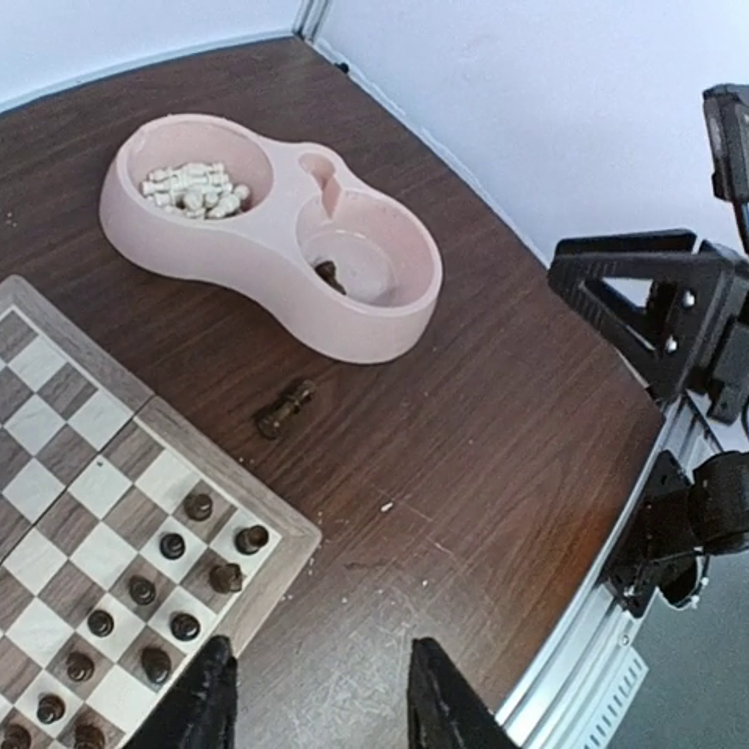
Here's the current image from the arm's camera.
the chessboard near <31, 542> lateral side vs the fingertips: left
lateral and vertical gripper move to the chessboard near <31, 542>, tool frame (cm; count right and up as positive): [-17, -10]
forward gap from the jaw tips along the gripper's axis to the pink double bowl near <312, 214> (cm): 39
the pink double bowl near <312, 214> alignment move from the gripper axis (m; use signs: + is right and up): [-0.01, 0.04]
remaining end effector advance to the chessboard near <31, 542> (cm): 14
